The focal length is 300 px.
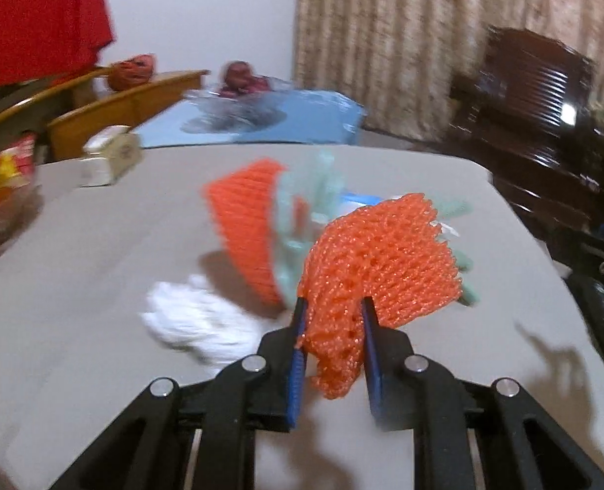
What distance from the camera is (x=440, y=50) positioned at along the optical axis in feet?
5.306

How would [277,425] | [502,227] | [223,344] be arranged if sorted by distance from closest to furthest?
1. [277,425]
2. [223,344]
3. [502,227]

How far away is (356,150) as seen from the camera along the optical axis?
0.524m

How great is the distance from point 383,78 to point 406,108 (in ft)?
0.959

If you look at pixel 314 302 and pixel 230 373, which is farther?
pixel 314 302

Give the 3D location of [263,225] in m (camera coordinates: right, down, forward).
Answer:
(-0.029, -0.014, 0.227)

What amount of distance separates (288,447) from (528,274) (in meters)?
0.297

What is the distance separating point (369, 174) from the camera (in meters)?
0.447

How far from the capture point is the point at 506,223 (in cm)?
34.8

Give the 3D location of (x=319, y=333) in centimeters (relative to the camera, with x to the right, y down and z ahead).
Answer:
(0.5, 3.0, 9.8)

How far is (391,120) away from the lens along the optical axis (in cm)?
212.0

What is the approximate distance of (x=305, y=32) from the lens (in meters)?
2.093

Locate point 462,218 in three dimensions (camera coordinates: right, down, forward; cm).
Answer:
(20.8, -3.4, 35.5)

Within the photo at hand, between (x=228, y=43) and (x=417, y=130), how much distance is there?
153.1 centimetres

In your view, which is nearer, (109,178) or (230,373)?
(230,373)

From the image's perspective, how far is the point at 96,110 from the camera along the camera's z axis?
921mm

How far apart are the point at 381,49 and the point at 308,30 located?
2.244 feet

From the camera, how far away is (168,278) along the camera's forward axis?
279 millimetres

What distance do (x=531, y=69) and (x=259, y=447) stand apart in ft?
6.683

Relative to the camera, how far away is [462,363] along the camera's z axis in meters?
0.198

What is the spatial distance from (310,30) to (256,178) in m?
2.521

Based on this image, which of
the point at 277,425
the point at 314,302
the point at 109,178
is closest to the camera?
the point at 277,425

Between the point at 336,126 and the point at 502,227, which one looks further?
the point at 336,126
